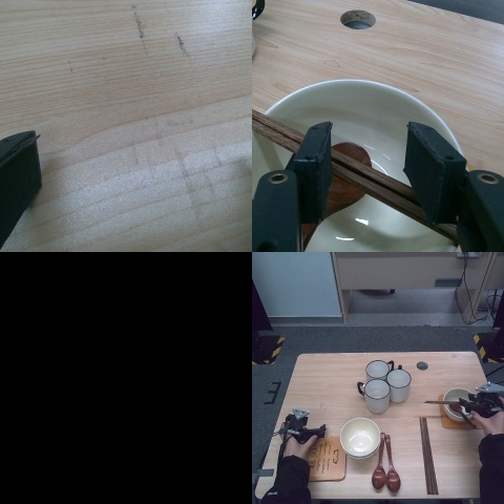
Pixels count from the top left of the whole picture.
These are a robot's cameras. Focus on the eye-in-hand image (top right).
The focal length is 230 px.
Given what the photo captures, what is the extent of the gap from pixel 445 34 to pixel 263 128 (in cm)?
28.0

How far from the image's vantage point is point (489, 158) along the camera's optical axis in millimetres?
214

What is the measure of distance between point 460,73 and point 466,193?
22.7 cm

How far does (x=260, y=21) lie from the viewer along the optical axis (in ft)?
0.960

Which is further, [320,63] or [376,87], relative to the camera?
[320,63]

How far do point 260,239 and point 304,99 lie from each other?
0.361 feet

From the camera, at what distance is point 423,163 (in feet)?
0.282

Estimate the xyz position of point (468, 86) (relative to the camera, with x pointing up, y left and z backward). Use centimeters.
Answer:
(4.3, -9.8, -26.4)

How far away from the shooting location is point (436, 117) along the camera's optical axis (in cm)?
14.3

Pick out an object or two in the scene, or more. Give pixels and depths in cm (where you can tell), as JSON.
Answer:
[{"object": "bowl", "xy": [349, 100], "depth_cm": 15.9}, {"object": "reddish wooden spoon", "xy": [343, 193]}, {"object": "chopsticks", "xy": [260, 123], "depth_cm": 12.1}]

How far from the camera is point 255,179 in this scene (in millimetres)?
118

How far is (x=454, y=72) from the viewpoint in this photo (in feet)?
0.901

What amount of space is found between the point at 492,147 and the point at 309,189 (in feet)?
0.642

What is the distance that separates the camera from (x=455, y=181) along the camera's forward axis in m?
0.075

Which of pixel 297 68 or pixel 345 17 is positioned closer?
pixel 297 68

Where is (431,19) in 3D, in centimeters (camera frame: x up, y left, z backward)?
(15.2, -7.5, -33.6)

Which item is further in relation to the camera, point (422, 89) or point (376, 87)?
point (422, 89)

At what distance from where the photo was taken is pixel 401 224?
0.518ft
